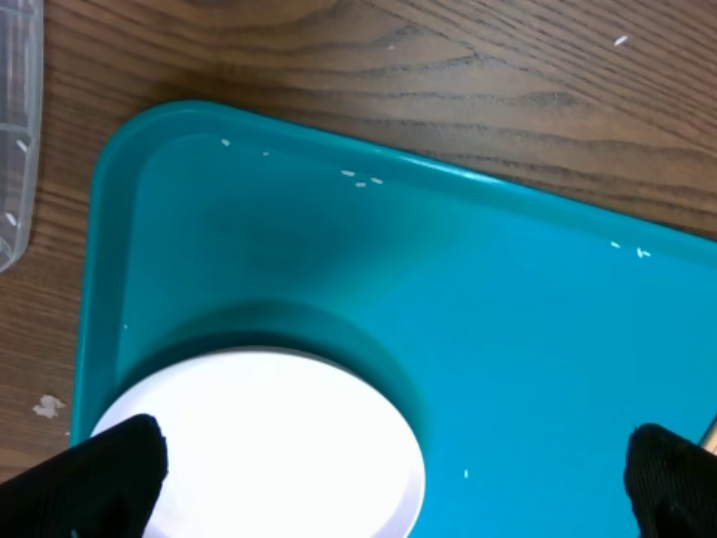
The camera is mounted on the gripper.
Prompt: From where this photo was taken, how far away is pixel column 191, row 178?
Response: 9.3 inches

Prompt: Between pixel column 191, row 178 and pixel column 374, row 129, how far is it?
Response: 3.5 inches

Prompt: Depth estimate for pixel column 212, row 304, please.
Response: 10.2 inches

